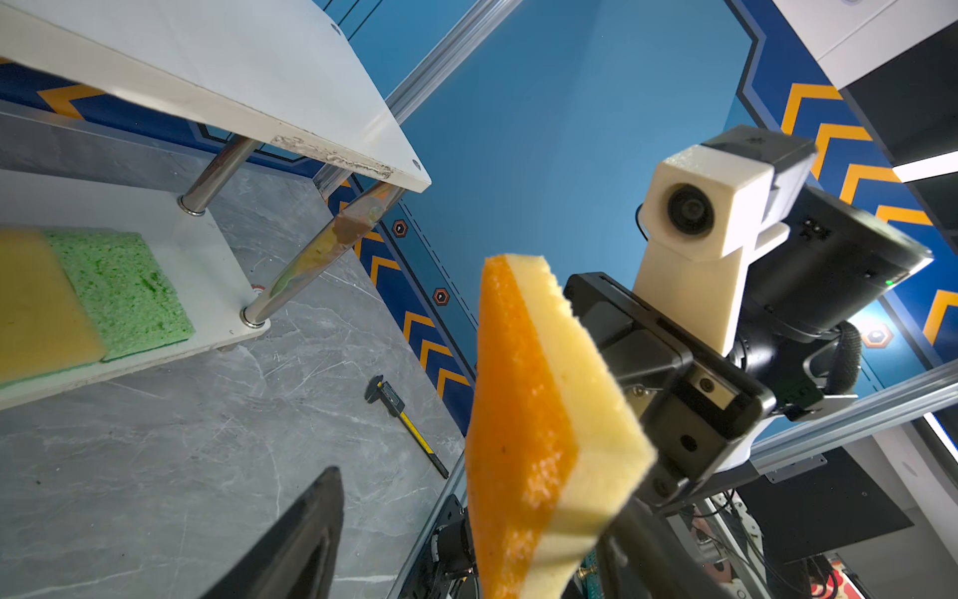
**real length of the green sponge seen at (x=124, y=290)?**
118 millimeters

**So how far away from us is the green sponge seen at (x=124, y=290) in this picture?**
309 millimeters

